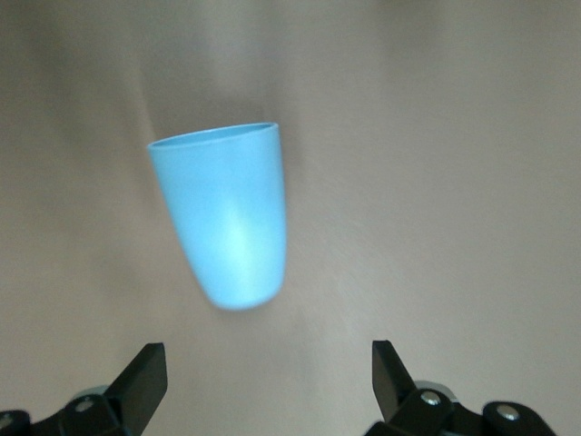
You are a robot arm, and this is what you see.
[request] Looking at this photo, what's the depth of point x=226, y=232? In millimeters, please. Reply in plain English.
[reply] Its depth is about 204 millimetres.
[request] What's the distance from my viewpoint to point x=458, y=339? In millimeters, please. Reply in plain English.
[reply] About 298 millimetres from the camera.
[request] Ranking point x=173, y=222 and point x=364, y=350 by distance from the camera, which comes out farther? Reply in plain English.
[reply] Probably point x=364, y=350.
